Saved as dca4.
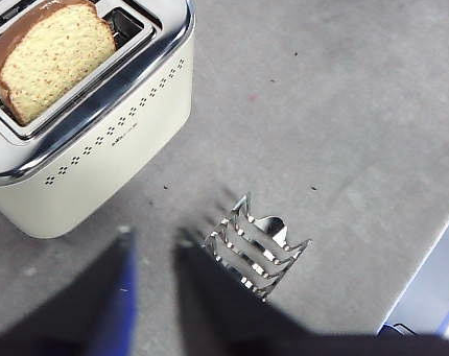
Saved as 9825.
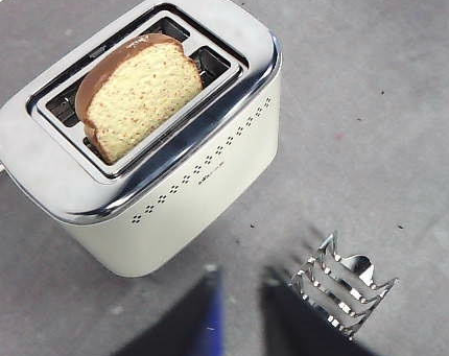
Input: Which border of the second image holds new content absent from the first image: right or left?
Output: left
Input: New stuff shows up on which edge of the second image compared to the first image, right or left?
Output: left
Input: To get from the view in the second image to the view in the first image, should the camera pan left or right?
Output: right
